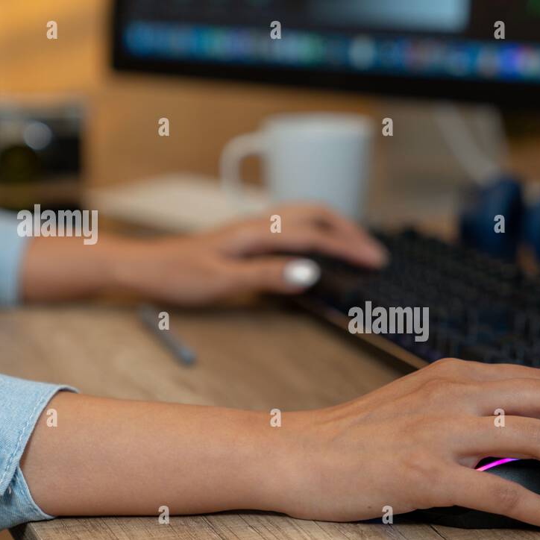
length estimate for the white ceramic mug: 4.6in
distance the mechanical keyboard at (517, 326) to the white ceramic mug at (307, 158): 15.2in
